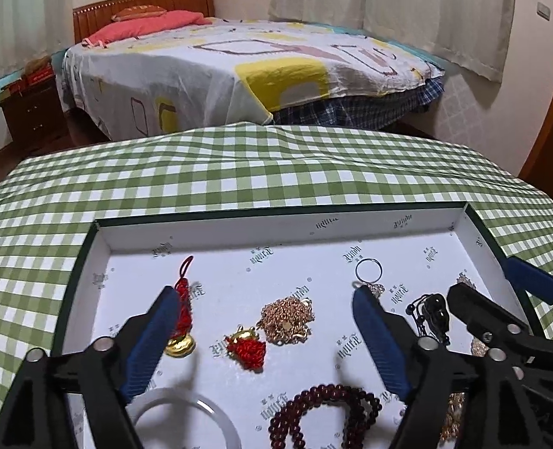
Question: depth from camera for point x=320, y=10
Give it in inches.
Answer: Approx. 52.2 in

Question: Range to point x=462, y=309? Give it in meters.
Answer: Approx. 0.108 m

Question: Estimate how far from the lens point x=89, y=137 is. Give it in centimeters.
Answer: Approx. 132.9 cm

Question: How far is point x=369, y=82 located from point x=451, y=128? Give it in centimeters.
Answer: Approx. 110.1 cm

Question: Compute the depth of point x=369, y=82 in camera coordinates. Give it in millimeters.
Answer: Approx. 612 mm

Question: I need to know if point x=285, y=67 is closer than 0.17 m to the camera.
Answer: No

